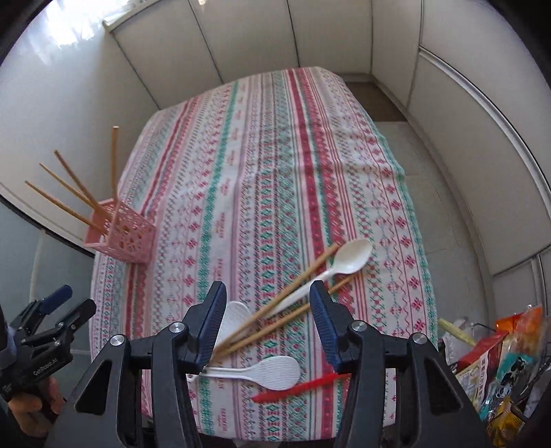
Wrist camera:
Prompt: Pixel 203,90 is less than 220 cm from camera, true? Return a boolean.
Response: True

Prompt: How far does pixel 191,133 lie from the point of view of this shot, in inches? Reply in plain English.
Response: The range from the camera to pixel 191,133 is 17.3 in.

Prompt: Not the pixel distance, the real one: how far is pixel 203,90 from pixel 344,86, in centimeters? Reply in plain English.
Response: Pixel 203,90 and pixel 344,86 sit about 82.1 cm from each other.

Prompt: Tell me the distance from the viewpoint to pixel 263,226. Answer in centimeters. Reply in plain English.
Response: The z-distance from the camera to pixel 263,226 is 29.9 cm.

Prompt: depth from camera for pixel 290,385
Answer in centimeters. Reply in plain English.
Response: In this image, the depth of pixel 290,385 is roughly 20.5 cm.

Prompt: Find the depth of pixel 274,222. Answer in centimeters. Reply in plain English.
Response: The distance from the camera to pixel 274,222 is 29.8 cm.

